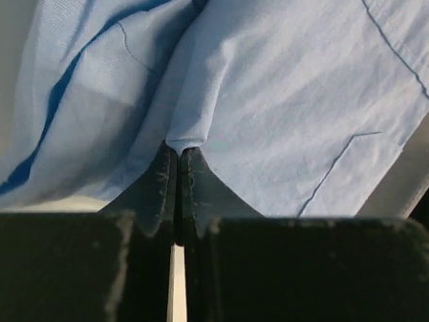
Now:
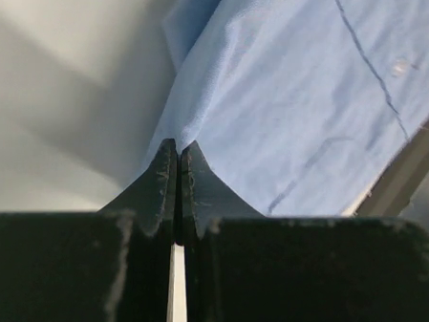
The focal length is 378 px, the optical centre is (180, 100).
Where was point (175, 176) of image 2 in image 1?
on the gripper
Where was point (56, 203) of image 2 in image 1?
out of view
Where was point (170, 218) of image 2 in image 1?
on the gripper
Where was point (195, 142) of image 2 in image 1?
moved
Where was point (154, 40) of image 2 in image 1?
out of view
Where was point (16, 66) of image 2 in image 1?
out of view
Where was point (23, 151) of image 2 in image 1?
out of view
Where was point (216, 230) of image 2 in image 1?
on the gripper
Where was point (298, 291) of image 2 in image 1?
on the gripper
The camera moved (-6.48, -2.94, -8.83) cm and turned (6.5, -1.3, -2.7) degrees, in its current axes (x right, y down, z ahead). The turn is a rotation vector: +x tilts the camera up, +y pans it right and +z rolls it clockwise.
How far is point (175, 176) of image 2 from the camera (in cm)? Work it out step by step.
Same point in image 1: it moves with the camera, so can't triangulate
Depth by eye ≈ 10.6 cm
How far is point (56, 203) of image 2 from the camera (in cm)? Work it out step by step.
Same point in image 1: out of view, so can't triangulate
Depth by eye ≈ 15.5 cm
